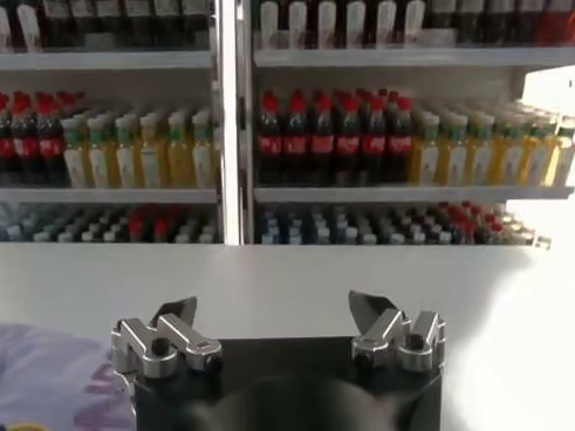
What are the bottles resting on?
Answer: The bottles are standing on the shelves.
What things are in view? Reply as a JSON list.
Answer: ["bottles", "shelves", "white surface", "purple and white item", "gripper"]
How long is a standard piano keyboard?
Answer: About 1.2 metres
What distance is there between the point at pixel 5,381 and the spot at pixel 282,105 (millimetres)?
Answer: 1009 millimetres
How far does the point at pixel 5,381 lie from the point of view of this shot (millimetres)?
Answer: 303 millimetres
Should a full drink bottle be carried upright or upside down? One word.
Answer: Upright
